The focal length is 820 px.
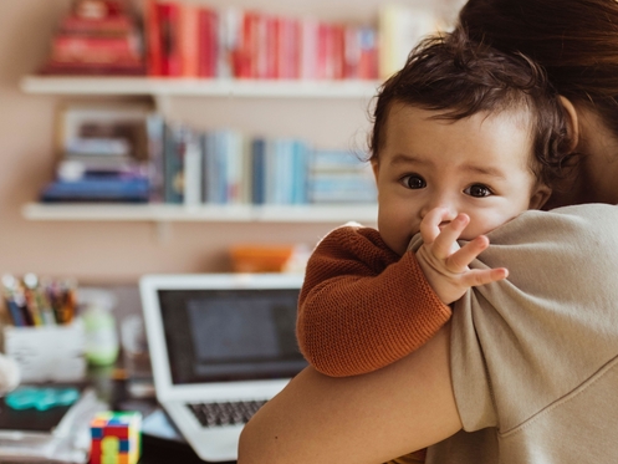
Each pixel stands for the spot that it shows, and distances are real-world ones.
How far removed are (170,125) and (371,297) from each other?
264 cm

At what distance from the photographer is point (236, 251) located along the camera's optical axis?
3367mm

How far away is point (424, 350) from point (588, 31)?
1.24 feet

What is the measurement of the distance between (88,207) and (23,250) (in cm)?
48

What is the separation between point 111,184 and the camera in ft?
10.4

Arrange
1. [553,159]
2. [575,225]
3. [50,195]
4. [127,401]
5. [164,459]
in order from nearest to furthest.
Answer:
[575,225] → [553,159] → [164,459] → [127,401] → [50,195]

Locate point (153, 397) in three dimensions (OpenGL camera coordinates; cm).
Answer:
(-29, -31, -153)

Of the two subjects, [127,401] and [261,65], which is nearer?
[127,401]

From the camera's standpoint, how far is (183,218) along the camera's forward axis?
10.7ft

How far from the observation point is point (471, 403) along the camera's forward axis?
684 millimetres

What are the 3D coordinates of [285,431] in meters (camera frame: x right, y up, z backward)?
(-0.02, -0.19, -0.77)

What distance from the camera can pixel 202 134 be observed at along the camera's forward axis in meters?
3.24

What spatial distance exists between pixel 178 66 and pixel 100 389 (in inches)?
73.0

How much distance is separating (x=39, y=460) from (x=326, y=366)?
0.61 meters

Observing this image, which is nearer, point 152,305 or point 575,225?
point 575,225

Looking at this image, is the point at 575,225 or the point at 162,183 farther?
the point at 162,183

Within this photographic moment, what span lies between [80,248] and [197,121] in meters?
0.73

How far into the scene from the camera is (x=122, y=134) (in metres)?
3.38

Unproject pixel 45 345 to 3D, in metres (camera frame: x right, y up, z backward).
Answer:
(-0.53, -0.23, -1.65)

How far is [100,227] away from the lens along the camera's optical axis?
11.4 ft

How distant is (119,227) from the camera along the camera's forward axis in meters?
3.49

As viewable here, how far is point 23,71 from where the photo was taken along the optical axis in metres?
3.39

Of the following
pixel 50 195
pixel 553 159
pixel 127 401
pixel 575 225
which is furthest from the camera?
pixel 50 195
